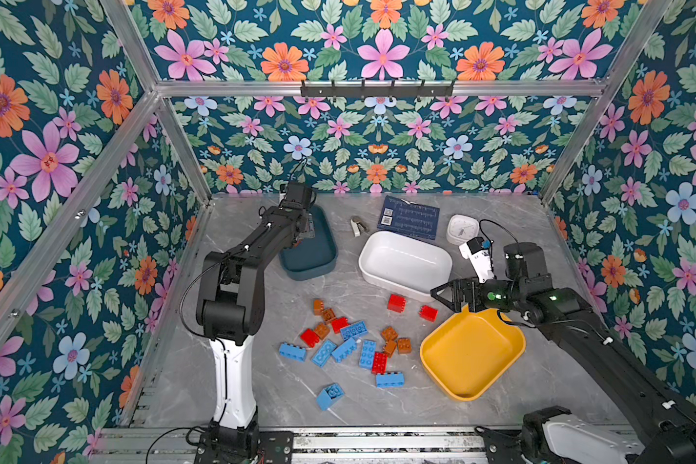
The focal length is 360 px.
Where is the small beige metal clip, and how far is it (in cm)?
(356, 222), 112.3 cm
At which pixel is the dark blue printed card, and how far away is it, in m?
(404, 218), 1.147 m
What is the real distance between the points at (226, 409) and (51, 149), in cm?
57.1
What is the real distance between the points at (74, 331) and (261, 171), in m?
0.66
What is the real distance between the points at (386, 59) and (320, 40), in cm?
16.9
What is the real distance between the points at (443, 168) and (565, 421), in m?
0.77
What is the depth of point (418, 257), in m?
1.05
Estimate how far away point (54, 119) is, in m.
0.67
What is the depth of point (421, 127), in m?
1.06
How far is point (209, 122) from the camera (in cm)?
103.9
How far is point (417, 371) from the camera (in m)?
0.86
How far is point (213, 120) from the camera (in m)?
1.03
